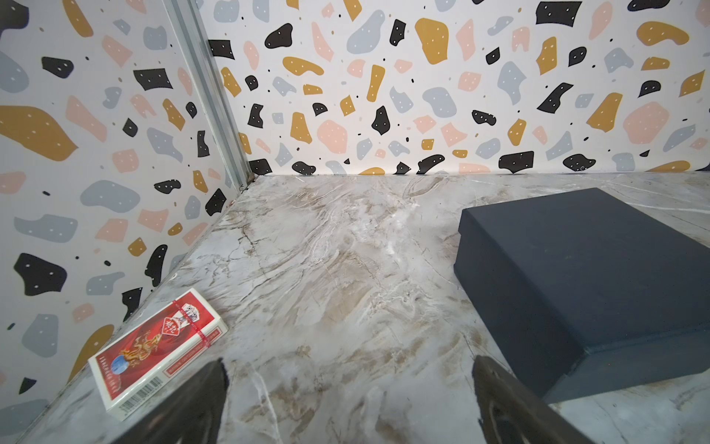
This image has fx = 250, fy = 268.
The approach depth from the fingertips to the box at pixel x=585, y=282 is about 63 mm.
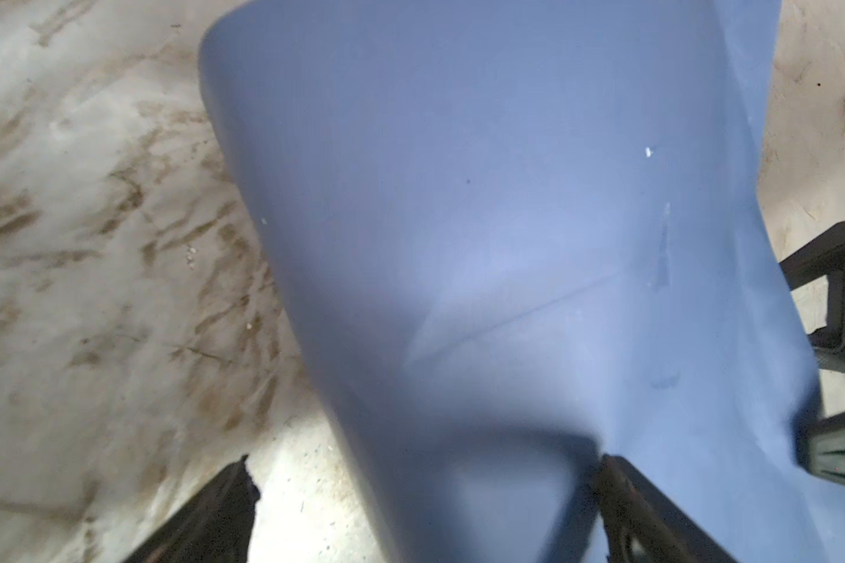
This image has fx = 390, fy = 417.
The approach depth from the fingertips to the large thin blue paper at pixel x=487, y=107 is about 26 mm.
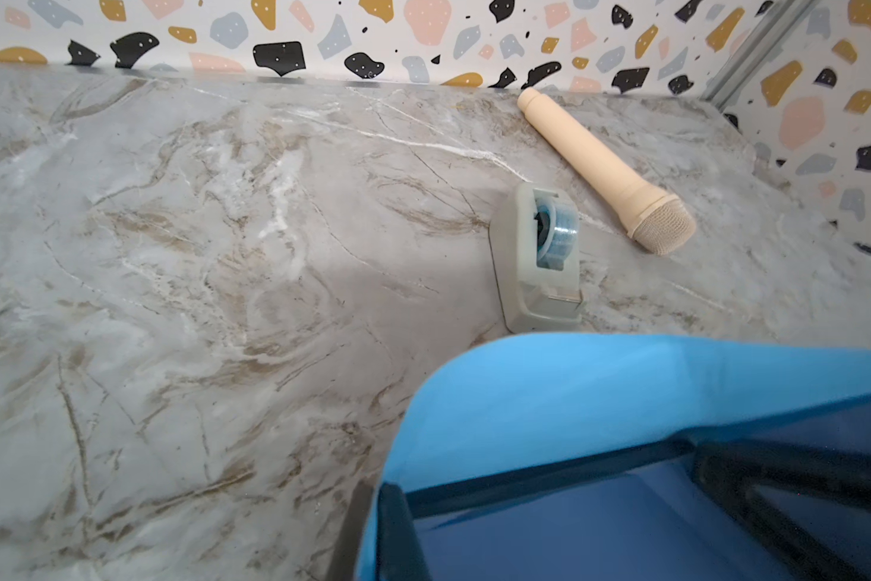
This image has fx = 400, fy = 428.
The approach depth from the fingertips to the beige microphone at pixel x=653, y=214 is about 286 mm.
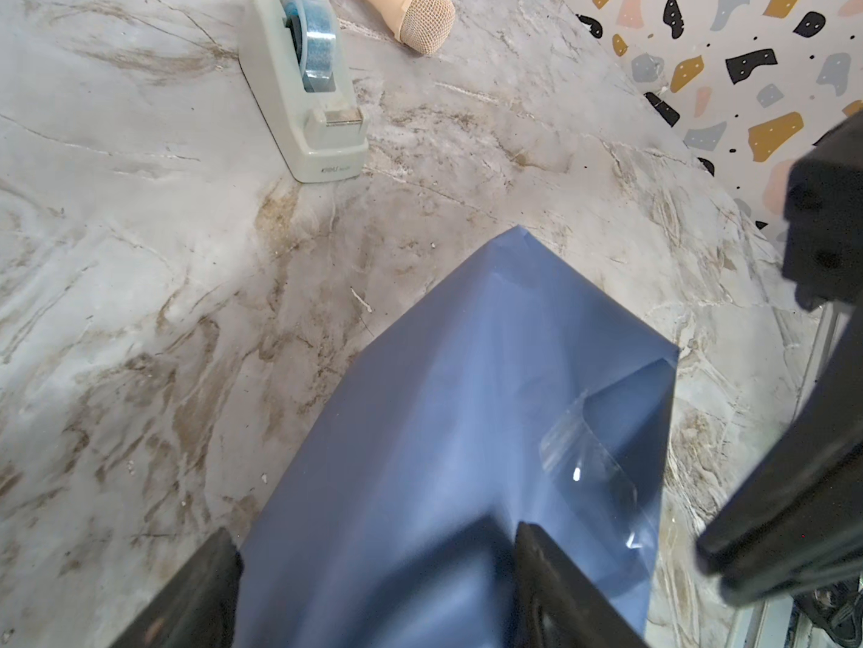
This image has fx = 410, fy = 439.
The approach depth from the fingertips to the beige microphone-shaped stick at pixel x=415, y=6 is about 338 mm.
